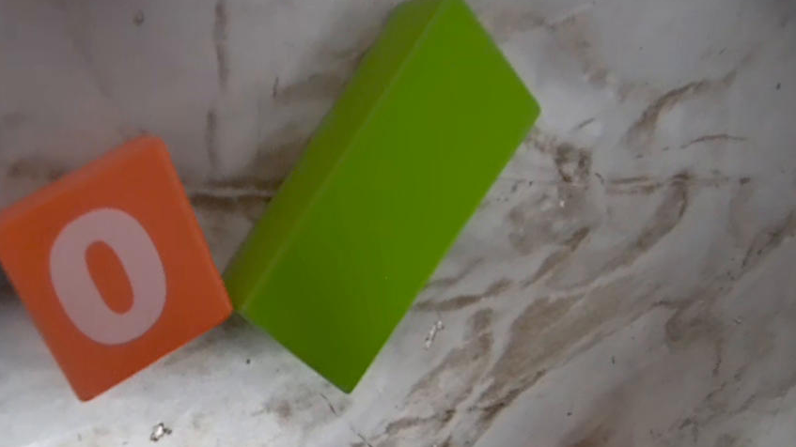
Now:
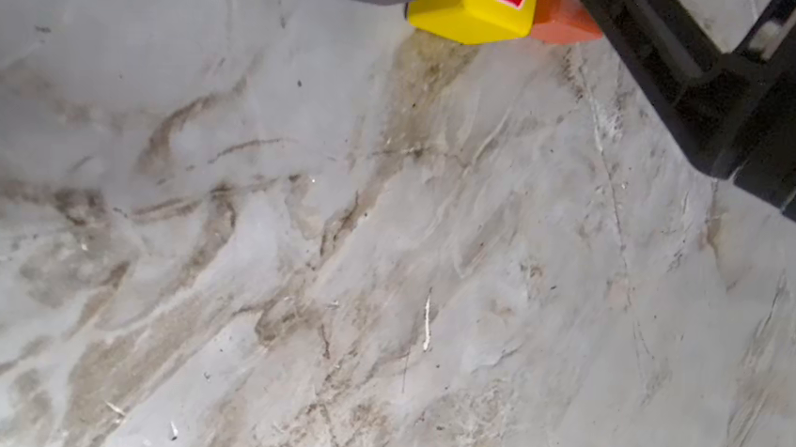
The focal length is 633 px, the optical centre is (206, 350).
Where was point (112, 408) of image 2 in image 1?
[533, 366]
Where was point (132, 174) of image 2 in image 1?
[619, 143]
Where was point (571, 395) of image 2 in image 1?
out of view
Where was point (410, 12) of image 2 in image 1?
out of view
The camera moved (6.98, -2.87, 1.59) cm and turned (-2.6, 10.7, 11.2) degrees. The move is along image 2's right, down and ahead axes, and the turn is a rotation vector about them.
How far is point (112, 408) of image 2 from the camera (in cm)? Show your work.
Match in image 1: (533, 366)
Lens distortion: small
Without the rotation = (533, 366) rotated by (2.6, -10.7, -11.2) degrees = (391, 289)
Parallax in x = 391 - 112 = 279 px
Pixels from centre = 391 - 206 = 185 px
Depth = (focal length × move right - pixels from centre × move ahead) / parallax = (633 × 6.98 - 185 × 1.59) / 279 = (4418.34 - 294.15) / 279 = 4124.19 / 279 = 14.8 cm
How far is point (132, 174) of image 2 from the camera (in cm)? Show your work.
Match in image 1: (619, 143)
Lens distortion: small, but non-square pixels can throw off triangulation
Depth ≈ 13.6 cm
